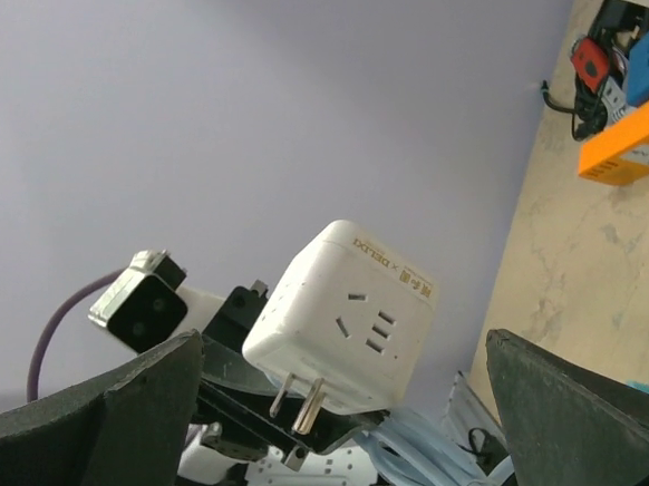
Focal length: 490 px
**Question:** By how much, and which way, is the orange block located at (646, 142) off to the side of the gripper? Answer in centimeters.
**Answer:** Right 24.0 centimeters.

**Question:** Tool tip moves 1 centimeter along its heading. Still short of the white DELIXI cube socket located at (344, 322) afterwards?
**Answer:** Yes.

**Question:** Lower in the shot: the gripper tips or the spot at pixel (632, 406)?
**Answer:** The spot at pixel (632, 406).

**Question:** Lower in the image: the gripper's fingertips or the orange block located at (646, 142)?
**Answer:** The gripper's fingertips.

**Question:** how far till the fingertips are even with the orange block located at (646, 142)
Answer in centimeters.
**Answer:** Approximately 24.6 centimeters.

